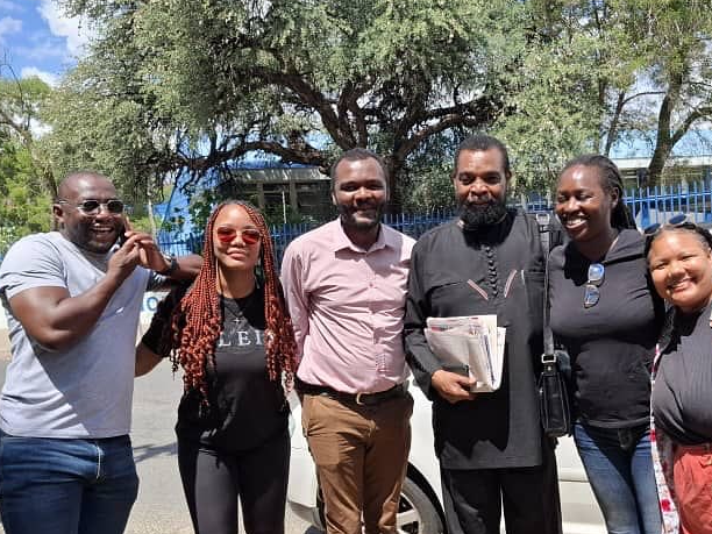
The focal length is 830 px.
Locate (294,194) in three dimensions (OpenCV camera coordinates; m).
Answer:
(-2.05, -2.44, 29.05)

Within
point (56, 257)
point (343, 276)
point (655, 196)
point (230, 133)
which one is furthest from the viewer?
point (230, 133)

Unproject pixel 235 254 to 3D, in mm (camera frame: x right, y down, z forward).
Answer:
(-435, -43, 3091)

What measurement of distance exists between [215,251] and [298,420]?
5.21ft

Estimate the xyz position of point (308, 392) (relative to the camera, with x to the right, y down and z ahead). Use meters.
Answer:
(-0.18, 0.48, 3.17)

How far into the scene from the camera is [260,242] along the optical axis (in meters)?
3.17

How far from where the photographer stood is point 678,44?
17.6 m

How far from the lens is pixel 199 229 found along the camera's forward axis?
22.7 metres

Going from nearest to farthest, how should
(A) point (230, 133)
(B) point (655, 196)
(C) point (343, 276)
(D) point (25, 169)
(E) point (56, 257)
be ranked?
(E) point (56, 257) → (C) point (343, 276) → (B) point (655, 196) → (A) point (230, 133) → (D) point (25, 169)

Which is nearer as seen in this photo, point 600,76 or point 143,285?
point 143,285

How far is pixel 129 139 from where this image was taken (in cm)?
2077

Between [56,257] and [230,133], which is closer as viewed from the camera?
[56,257]

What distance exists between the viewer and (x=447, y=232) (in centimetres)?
307

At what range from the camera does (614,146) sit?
22.2m

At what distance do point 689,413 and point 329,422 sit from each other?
1365 millimetres

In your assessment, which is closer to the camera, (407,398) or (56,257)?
(56,257)

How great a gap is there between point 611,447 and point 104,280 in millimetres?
1744

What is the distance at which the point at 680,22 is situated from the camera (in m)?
17.5

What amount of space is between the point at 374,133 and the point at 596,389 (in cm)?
1860

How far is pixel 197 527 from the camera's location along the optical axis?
3143mm

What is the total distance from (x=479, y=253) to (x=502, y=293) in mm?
172

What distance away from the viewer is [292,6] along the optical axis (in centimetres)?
1708

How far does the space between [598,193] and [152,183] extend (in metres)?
20.7
